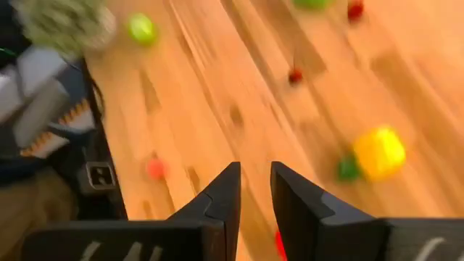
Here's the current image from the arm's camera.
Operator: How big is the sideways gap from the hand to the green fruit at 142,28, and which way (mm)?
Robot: 186 millimetres to the left
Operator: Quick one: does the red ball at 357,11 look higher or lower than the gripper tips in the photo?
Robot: Higher
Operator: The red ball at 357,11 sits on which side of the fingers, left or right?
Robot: Right
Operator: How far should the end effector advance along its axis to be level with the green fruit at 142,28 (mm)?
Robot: About 383 millimetres
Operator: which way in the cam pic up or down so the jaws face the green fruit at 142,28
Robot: Up
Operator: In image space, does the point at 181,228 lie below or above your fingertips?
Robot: Below
